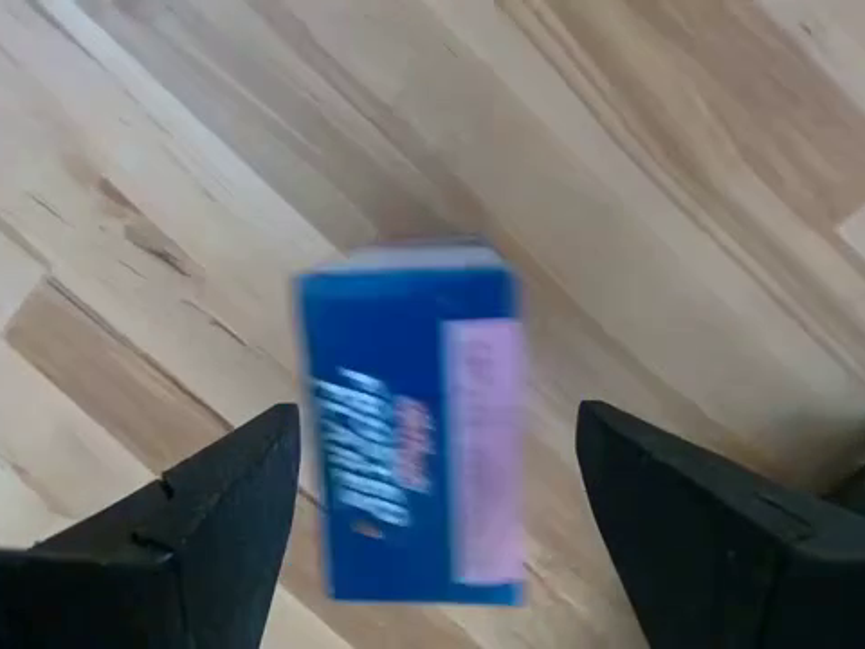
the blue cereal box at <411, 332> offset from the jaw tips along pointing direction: 1.2 centimeters
